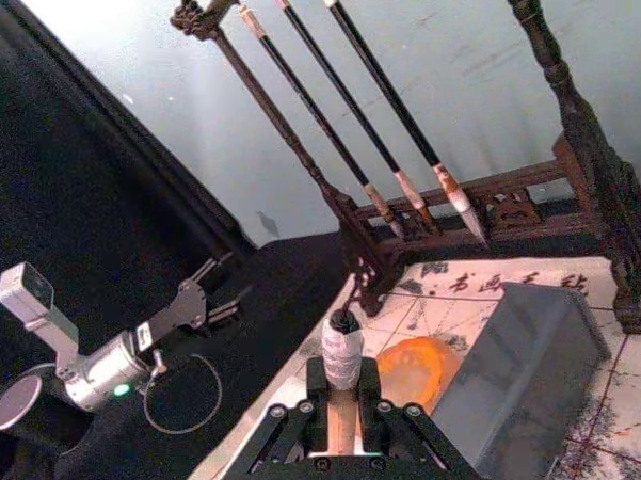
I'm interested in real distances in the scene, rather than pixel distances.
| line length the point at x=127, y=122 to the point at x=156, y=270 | 13.7 inches. |
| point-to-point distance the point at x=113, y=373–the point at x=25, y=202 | 24.1 inches. |
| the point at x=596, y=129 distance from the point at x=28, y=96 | 40.6 inches. |
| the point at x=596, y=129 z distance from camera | 9.6 inches. |
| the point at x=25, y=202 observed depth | 34.1 inches. |
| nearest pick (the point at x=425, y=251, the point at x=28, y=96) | The point at x=425, y=251. |
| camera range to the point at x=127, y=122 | 37.6 inches. |
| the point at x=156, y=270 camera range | 38.7 inches. |
